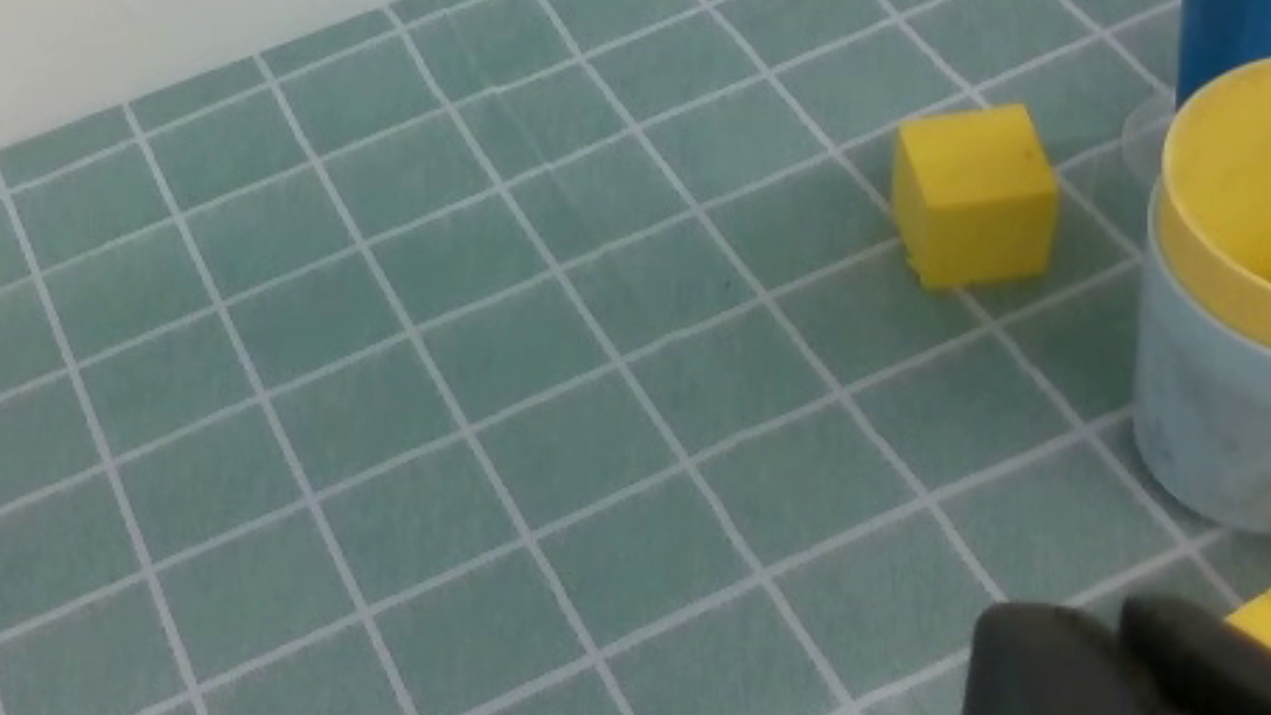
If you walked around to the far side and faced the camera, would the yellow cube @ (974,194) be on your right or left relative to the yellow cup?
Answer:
right
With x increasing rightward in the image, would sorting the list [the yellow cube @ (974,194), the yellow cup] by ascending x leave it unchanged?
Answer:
yes
